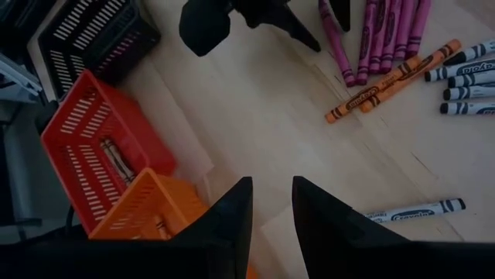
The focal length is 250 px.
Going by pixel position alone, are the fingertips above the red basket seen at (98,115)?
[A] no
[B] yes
[A] no
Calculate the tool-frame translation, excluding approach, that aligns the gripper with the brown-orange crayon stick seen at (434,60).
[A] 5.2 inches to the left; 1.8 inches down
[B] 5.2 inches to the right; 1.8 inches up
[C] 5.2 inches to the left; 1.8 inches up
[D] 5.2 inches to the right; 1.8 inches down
[B] 5.2 inches to the right; 1.8 inches up
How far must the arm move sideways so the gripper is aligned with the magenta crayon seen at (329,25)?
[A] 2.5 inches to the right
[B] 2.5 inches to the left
[A] 2.5 inches to the right
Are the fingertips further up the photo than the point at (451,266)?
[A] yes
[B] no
[A] yes
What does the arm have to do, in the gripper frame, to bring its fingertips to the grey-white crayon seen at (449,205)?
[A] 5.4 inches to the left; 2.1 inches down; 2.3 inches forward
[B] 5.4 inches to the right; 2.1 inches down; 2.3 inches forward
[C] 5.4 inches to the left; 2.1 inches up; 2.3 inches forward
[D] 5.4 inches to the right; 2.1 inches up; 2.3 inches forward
[B] 5.4 inches to the right; 2.1 inches down; 2.3 inches forward
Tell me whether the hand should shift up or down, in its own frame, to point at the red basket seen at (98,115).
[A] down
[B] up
[A] down
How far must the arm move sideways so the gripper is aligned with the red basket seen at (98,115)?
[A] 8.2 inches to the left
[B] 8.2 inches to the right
[A] 8.2 inches to the left
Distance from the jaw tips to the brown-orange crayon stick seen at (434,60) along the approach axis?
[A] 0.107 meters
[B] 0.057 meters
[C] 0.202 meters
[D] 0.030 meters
[A] 0.107 meters
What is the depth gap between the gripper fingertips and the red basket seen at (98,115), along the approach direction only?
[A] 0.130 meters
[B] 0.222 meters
[B] 0.222 meters
